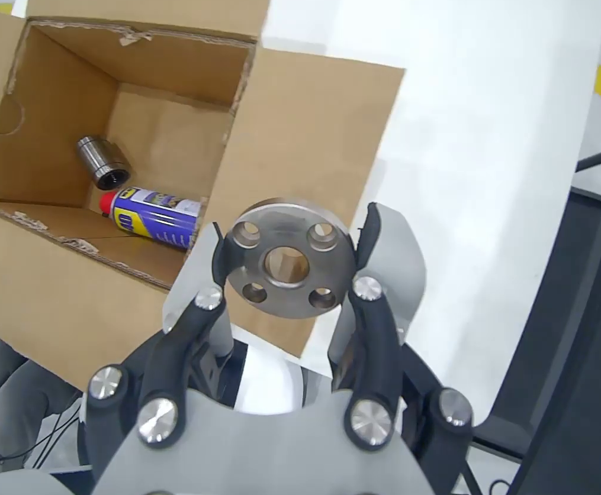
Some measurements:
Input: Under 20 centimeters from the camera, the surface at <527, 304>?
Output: nope
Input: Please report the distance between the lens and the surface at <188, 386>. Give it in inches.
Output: Around 2.9 inches.
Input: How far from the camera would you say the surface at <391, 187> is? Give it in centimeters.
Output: The camera is 37.1 centimeters from the surface at <391, 187>.
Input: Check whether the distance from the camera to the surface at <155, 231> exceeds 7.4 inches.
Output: yep
